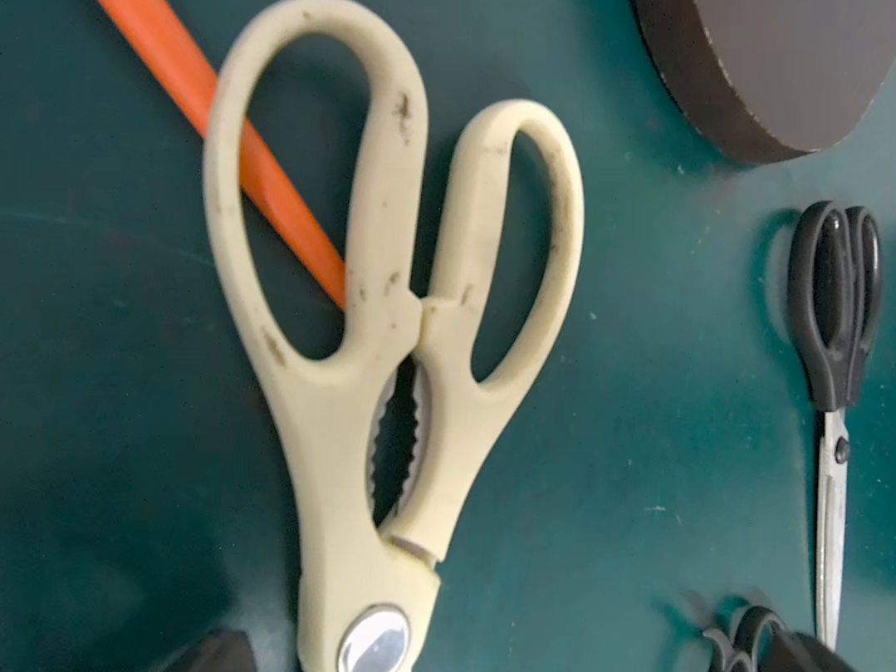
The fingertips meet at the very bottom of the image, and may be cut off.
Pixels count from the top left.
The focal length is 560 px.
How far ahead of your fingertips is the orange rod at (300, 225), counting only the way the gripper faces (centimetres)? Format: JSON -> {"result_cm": 4.1}
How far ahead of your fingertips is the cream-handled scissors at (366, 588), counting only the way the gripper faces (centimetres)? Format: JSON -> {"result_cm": 1.2}
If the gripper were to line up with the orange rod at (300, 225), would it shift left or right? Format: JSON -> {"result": "left"}
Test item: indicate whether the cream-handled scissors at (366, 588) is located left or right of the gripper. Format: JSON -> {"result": "left"}
